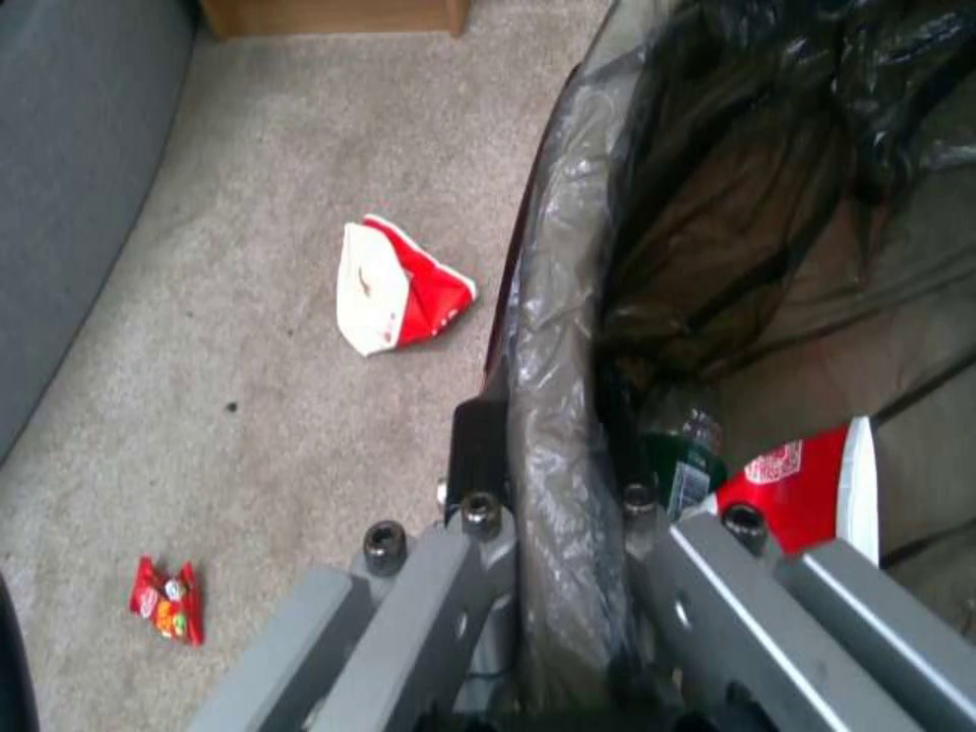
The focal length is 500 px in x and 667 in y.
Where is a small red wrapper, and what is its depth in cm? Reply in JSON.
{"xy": [168, 601], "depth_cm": 44.7}
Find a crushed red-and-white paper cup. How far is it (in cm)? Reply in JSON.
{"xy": [398, 296], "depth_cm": 51.0}
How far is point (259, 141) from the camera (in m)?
0.699
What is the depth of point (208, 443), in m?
0.519
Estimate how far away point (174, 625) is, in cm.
44.0
